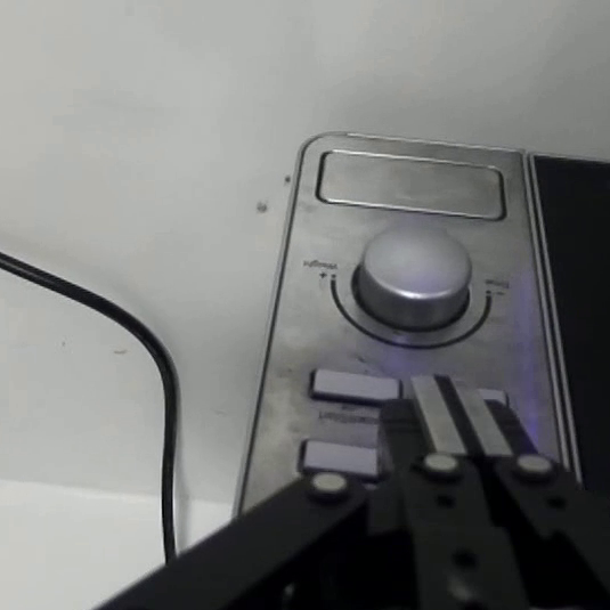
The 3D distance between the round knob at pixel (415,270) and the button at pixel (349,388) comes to 0.040 metres.
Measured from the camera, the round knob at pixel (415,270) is 0.212 metres away.
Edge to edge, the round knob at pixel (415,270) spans 0.030 metres.
